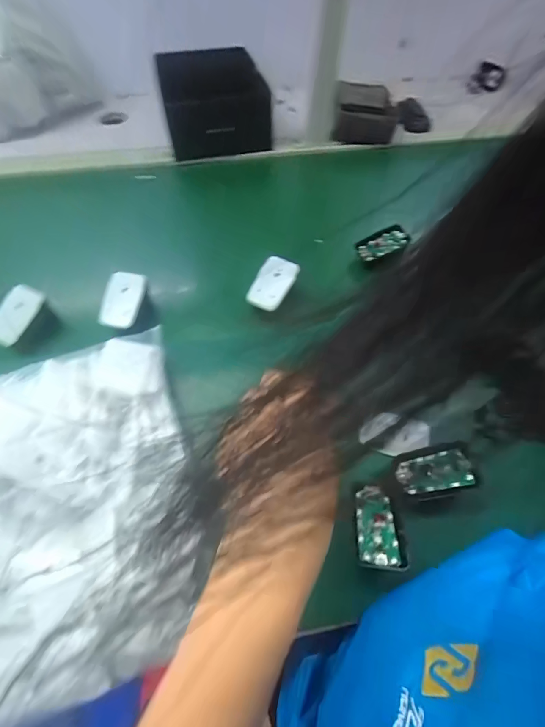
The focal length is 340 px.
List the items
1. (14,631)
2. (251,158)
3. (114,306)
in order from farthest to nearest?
(251,158)
(114,306)
(14,631)

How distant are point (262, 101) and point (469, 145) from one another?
40.2 cm

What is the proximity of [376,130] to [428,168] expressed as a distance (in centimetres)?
14.1

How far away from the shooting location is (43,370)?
29.2 cm

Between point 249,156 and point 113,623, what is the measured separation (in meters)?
0.685

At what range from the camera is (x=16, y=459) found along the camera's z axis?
26.5cm

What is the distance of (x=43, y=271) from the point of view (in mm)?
658

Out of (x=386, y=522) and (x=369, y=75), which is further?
(x=369, y=75)

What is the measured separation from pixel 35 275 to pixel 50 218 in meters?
0.130

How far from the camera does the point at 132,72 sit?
0.658m

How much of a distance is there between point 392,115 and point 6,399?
30.12 inches

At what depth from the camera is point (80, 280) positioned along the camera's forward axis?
2.215ft

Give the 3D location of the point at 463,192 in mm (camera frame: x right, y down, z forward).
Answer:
(395, -352, 694)

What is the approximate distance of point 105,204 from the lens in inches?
23.53

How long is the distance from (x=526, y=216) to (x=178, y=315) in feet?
1.955

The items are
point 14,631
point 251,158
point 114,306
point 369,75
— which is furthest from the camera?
point 369,75

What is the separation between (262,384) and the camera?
224 mm

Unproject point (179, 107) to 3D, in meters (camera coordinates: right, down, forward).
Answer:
(-0.148, -0.407, 0.536)

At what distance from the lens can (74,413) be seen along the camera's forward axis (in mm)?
290

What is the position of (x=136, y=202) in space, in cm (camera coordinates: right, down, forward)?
(-24.3, -29.0, 60.3)

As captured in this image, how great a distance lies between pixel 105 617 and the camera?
248mm

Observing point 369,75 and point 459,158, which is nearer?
point 459,158
